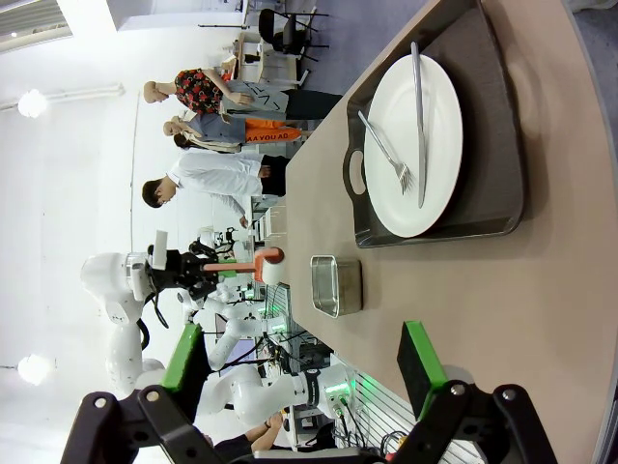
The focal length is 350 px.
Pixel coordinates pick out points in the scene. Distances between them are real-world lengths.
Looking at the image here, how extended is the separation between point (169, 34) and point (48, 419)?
220.11 inches

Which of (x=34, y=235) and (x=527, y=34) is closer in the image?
(x=527, y=34)

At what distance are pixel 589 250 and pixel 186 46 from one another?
501.9 centimetres

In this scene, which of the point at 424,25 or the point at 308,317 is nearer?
the point at 424,25

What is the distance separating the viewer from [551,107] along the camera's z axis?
0.848 ft

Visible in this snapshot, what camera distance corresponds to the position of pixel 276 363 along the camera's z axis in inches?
102.72

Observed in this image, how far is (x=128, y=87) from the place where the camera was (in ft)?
12.863

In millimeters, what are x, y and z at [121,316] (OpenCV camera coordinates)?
(-422, 175, 693)

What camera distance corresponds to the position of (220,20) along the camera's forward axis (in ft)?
12.711

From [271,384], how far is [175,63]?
4439mm

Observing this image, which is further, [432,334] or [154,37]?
[154,37]

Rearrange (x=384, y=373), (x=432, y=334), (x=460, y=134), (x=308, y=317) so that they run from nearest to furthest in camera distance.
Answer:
(x=460, y=134), (x=432, y=334), (x=384, y=373), (x=308, y=317)

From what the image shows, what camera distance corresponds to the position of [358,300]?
68.0cm

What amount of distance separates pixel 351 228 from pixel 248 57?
150.63 inches

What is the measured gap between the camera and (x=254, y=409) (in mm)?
1002

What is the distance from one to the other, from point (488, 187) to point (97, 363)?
15.704ft

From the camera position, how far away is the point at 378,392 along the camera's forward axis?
938mm

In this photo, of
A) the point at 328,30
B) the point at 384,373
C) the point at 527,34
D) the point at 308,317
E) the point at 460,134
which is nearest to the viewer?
the point at 527,34

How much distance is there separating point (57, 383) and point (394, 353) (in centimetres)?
490.4

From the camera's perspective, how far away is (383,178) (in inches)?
21.82

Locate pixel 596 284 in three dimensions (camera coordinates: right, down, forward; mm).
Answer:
(242, 39, 224)

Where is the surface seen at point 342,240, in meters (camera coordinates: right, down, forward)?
(0.074, 0.004, 0.801)

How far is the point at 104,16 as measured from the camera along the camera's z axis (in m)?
3.141
